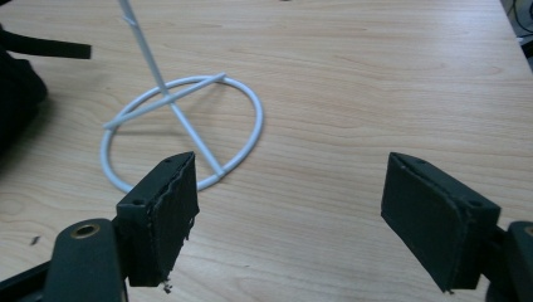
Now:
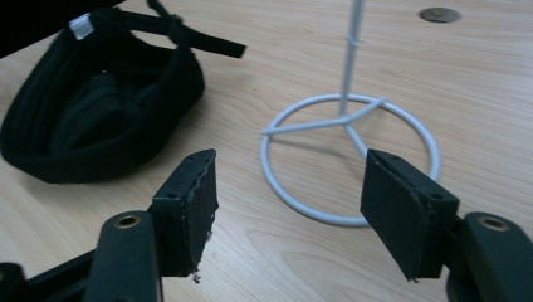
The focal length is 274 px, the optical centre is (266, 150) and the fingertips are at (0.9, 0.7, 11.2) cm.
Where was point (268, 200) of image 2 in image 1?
[103, 190]
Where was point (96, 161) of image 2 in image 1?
out of view
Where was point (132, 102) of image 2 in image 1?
out of view
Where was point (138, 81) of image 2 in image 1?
out of view
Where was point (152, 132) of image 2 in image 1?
out of view
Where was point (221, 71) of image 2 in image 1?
[77, 75]
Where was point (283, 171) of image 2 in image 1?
[122, 160]
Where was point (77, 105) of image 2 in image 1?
out of view
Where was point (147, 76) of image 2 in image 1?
out of view
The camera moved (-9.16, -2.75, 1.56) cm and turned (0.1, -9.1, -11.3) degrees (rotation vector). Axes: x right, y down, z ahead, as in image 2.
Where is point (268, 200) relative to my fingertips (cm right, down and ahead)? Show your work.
Same point in image 1: (103, 190)
Lens distortion: small
With the camera's turn undone = (103, 190) rotated by (-0.1, 9.1, 11.3) degrees = (153, 161)
Parallax in x = 153 − 268 = -115 px
Pixels from centre = 153 − 266 = -113 px
Depth = (focal length × move right − pixels from centre × move ahead) ÷ parallax = (274 × (-9.16) − (-113) × 1.56) ÷ (-115) = (-2509.84 − (-176.28)) ÷ (-115) = -2333.56 ÷ (-115) = 20.3 cm
Right of the camera = (x − centre x) × depth ÷ focal length = (268 − 266) × 20.3 ÷ 274 = 0.1 cm
Down from the camera = (y − centre y) × depth ÷ focal length = (200 − 150) × 20.3 ÷ 274 = 3.7 cm
From the fingertips = (right, down, depth) − fingertips = (0.1, 3.7, 20.3) − (0.9, 0.7, 11.2) = (-0.8, 3.0, 9.1) cm
Is that point where the fingertips would close? no
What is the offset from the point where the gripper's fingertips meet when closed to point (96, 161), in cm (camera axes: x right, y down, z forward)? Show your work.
Same point in image 1: out of view, so can't triangulate
Depth by eye ≈ 20.3 cm
Right of the camera = (x − centre x) × depth ÷ focal length = (96 − 266) × 20.3 ÷ 274 = -12.6 cm
Down from the camera = (y − centre y) × depth ÷ focal length = (161 − 150) × 20.3 ÷ 274 = 0.8 cm
From the fingertips = (right, down, depth) − fingertips = (-12.6, 0.8, 20.3) − (0.9, 0.7, 11.2) = (-13.5, 0.1, 9.1) cm
Is that point where the fingertips would close? no
